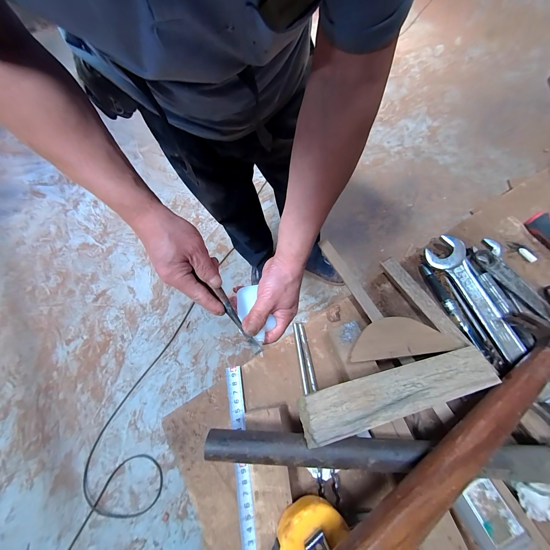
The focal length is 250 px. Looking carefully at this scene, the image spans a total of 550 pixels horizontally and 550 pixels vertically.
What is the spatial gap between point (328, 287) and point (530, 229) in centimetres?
73.6

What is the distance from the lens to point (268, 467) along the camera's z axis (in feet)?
0.851

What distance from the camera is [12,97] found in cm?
24.2

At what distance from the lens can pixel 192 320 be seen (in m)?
1.057

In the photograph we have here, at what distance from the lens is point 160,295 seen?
110.8cm

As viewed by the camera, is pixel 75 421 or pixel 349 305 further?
pixel 75 421

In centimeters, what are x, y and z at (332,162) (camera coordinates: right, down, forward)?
(6.5, -12.7, 28.5)

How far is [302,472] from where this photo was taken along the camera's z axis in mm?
273

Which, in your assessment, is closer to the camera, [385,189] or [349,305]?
[349,305]

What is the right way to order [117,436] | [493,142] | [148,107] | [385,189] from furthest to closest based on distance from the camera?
[493,142]
[385,189]
[117,436]
[148,107]

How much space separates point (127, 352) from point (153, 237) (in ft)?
3.084

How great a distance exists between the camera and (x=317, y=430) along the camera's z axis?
0.208 metres

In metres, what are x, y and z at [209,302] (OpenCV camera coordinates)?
(-0.080, 0.034, 0.306)

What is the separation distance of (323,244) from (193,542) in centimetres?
101.1

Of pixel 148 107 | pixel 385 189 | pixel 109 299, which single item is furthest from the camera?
pixel 385 189

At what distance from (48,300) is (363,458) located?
141.0cm

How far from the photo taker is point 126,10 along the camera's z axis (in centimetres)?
19.0

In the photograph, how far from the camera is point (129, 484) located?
84.2 cm

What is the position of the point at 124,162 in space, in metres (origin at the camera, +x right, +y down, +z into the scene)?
(-0.174, -0.130, 0.290)

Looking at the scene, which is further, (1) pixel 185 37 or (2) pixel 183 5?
(1) pixel 185 37

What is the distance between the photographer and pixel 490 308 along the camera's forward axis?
31.0 cm

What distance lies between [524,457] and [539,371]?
8.4 cm

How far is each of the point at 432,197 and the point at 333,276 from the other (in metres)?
0.651
